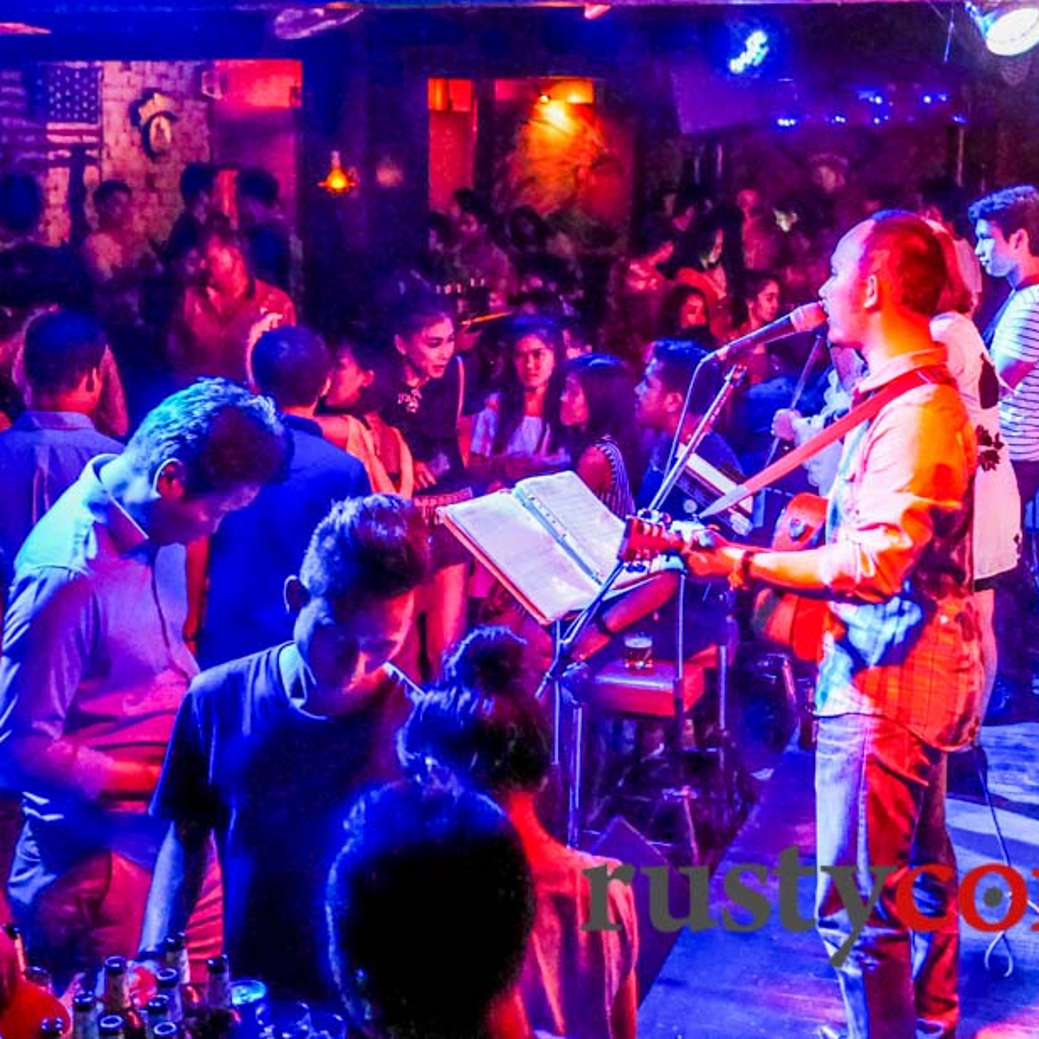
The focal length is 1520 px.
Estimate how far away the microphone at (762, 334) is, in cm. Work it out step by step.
Edge pixels: (707, 358), (824, 311)
Real span parallel to the image plane ≈ 31.8 cm
Apparent span = sqrt((824 - 707)^2 + (358 - 311)^2) = 126 px
Distance = focal length * real span / apparent span = 1520 * 31.8 / 126 = 383.6 cm
